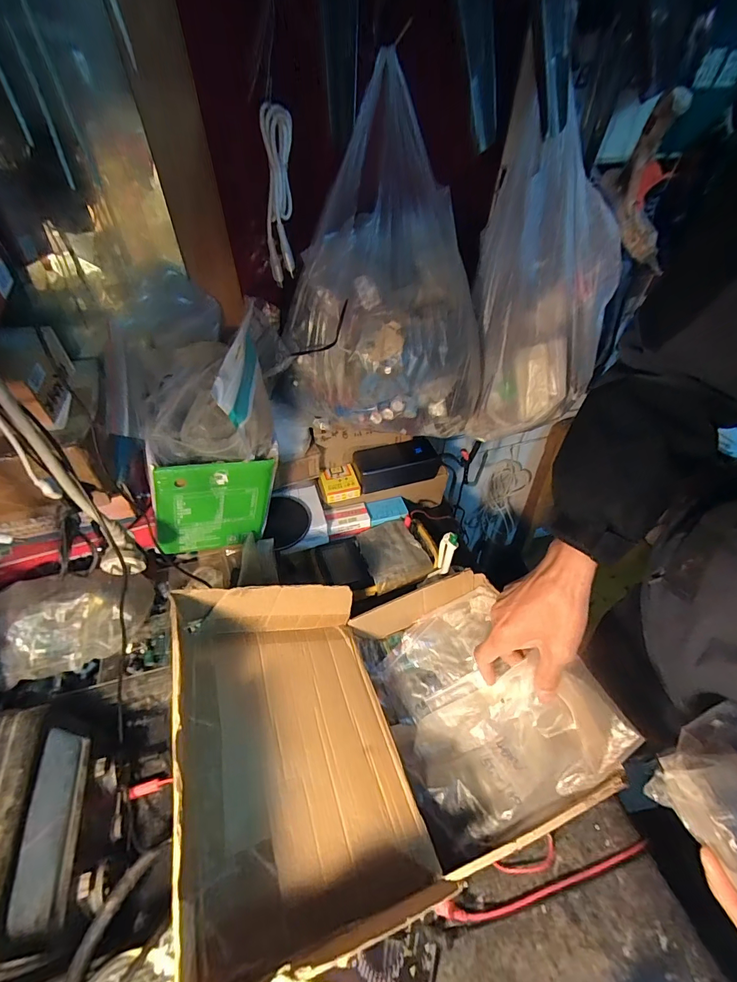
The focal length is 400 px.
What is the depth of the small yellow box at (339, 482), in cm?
63.2
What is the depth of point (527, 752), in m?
0.387
